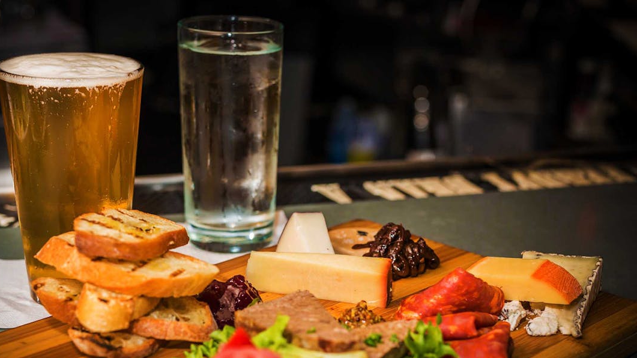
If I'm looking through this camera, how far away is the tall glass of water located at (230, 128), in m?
0.792 m
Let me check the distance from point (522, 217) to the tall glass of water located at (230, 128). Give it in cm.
25.9 cm
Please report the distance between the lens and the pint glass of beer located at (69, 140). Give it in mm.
691 mm
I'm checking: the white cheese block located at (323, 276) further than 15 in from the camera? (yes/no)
Yes
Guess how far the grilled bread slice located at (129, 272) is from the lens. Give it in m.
0.643 m
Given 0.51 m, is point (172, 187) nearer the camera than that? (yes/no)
No
